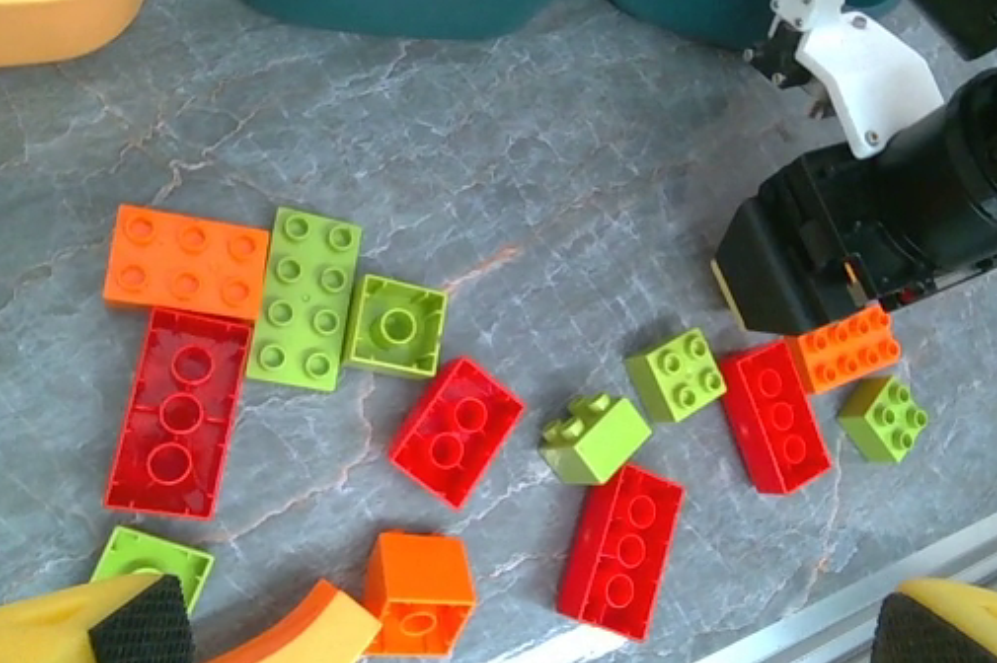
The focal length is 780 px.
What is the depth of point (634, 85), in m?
0.372
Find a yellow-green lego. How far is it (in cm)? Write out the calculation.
Location: (678, 381)
Edges: (641, 396), (716, 361)
Size in the image = sqrt((716 - 641)^2 + (396 - 361)^2) = 83 px
Physical size: about 3.7 cm
Depth = focal length * physical size / size in the image = 780 * 3.7 / 83 = 34.8 cm
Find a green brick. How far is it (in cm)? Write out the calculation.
Location: (297, 352)
Edges: (290, 383), (322, 217)
Size in the image = sqrt((322 - 290)^2 + (383 - 217)^2) = 169 px
Physical size: about 6.2 cm
Depth = focal length * physical size / size in the image = 780 * 6.2 / 169 = 28.6 cm
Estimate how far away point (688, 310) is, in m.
0.364
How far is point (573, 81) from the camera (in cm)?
35.7
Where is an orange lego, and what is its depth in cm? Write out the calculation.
Location: (178, 263)
Edges: (180, 308), (195, 219)
Size in the image = sqrt((195 - 180)^2 + (308 - 219)^2) = 90 px
Physical size: about 3.0 cm
Depth = focal length * physical size / size in the image = 780 * 3.0 / 90 = 26.0 cm
